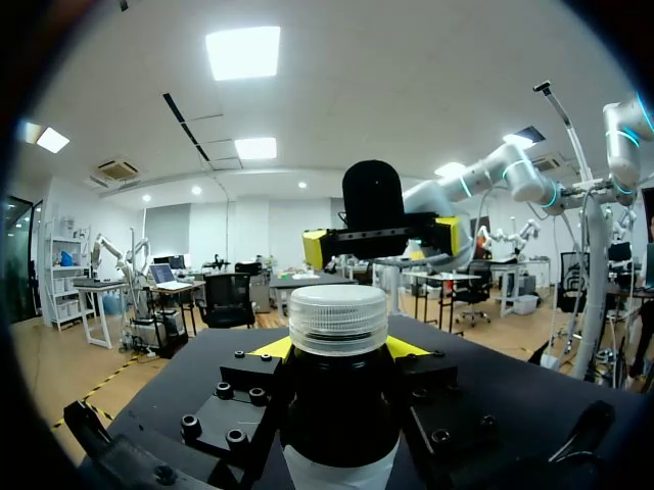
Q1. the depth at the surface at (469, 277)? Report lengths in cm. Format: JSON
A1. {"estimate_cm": 232.8}

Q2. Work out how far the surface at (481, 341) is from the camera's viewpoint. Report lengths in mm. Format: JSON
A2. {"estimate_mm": 1983}

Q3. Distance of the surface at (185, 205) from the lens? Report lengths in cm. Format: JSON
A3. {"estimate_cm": 382.3}

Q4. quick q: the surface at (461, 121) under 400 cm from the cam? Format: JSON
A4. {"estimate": true}

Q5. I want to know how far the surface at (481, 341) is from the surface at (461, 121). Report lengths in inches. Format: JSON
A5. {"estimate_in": 102.5}

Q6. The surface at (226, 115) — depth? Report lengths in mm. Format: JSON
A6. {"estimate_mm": 1655}

